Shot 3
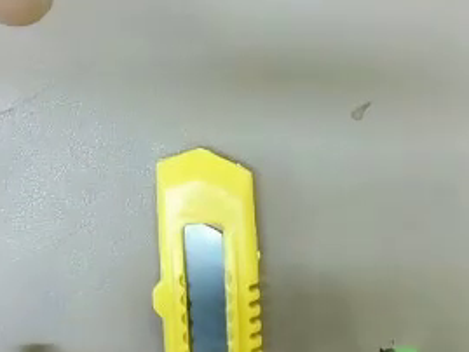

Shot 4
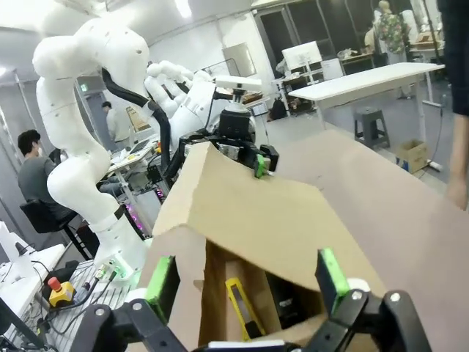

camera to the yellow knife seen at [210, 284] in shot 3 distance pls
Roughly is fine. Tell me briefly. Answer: 15 centimeters.
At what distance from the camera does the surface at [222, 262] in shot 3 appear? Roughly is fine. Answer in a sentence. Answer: It's about 15 centimeters away.
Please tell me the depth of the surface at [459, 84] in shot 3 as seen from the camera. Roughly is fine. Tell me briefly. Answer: Roughly 16 centimeters.
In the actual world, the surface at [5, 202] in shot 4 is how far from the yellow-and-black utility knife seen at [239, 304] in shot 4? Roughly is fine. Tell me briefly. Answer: Roughly 339 centimeters in a straight line.
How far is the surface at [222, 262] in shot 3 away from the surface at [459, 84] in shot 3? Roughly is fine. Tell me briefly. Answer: Around 8 centimeters, point to point.
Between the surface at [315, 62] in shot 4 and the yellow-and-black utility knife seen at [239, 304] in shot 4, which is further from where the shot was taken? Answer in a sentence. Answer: The surface at [315, 62] in shot 4 is farther.
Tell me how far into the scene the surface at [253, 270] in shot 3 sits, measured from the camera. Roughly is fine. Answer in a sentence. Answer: It's about 15 centimeters away.
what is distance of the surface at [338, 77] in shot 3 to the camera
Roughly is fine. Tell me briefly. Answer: About 16 centimeters from the camera.
